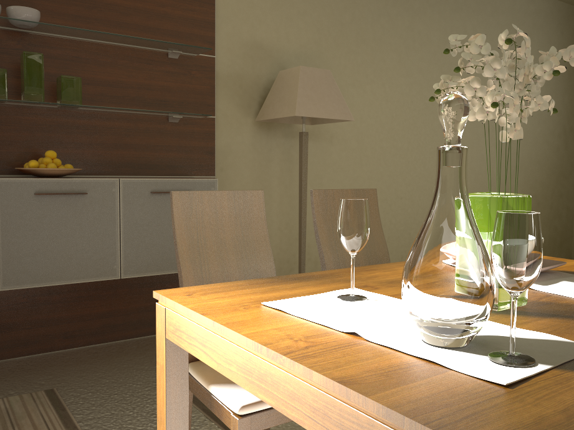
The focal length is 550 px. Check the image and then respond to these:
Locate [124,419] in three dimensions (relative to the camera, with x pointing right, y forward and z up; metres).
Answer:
(-0.70, 2.41, -0.89)

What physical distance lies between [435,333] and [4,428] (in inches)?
83.2

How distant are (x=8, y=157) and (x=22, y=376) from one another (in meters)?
1.19

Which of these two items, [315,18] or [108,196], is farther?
[315,18]

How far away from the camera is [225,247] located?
188 cm

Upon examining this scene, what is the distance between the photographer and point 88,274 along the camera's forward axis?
9.93 feet

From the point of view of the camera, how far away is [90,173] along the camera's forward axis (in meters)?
3.33

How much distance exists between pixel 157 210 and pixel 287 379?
2470 mm

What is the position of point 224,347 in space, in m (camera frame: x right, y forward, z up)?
(-0.12, 1.07, -0.26)

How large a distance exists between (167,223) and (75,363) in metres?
0.93

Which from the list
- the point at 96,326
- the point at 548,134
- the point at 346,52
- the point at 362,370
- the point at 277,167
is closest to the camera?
the point at 362,370

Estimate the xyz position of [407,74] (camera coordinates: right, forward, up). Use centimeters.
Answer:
(105, 483, 123)

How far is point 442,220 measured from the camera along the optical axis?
0.90 metres

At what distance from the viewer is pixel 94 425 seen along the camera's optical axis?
234 cm

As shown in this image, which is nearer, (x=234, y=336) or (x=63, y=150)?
(x=234, y=336)

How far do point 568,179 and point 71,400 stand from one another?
5897 mm

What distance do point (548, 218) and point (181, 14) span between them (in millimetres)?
4734

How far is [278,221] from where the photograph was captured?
13.7 feet

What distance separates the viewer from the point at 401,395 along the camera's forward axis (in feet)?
2.40

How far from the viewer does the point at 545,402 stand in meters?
0.71

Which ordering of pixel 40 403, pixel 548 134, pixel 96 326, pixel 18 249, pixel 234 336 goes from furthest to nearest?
pixel 548 134 → pixel 96 326 → pixel 18 249 → pixel 40 403 → pixel 234 336

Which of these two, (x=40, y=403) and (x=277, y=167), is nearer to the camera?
(x=40, y=403)

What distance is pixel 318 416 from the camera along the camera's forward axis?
0.82 metres
